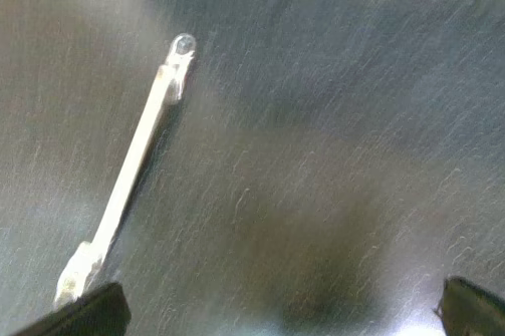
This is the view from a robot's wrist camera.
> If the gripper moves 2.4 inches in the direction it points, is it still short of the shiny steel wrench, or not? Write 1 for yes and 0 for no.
1
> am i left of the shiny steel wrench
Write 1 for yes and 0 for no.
0
